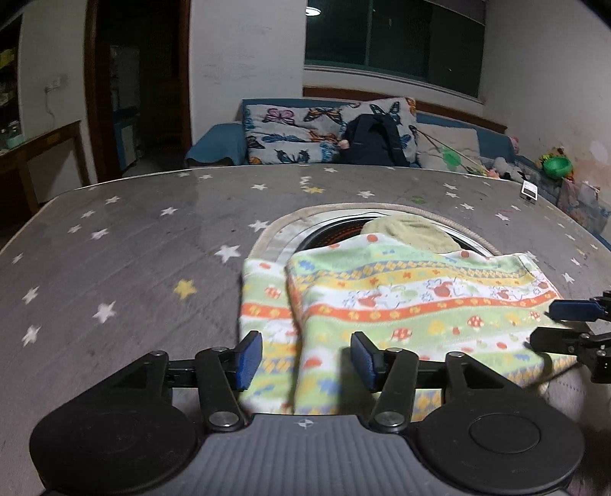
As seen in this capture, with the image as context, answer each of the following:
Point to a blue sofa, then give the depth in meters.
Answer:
(217, 143), 1.142 meters

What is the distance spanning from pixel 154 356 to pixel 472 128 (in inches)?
96.71

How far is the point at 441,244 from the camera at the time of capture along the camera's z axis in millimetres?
273

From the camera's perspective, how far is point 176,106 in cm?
291.4

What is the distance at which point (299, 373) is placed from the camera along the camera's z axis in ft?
0.490

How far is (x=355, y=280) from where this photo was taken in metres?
0.225

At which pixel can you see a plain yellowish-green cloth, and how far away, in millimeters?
(410, 231), 291 millimeters

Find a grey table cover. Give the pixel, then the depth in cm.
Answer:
[125,243], 26.9 cm

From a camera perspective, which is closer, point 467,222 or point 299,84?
point 467,222

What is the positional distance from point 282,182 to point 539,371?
0.404 meters

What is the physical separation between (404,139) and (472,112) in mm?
1483

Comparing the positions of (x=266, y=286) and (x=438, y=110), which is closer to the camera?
(x=266, y=286)

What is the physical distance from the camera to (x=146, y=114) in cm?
289.4

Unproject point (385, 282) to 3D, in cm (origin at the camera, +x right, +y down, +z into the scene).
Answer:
(6.2, 1.1, 22.0)

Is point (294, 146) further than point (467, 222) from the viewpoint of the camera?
Yes

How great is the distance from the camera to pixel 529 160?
1.812m

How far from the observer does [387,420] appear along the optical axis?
59 millimetres

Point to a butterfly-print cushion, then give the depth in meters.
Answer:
(290, 132), 1.556 meters

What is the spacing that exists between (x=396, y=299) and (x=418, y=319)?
25 mm

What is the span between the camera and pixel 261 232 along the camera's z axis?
0.973 feet

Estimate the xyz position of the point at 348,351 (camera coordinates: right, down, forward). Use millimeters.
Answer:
(24, 48, 159)

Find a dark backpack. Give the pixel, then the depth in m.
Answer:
(372, 141), 1.395 m
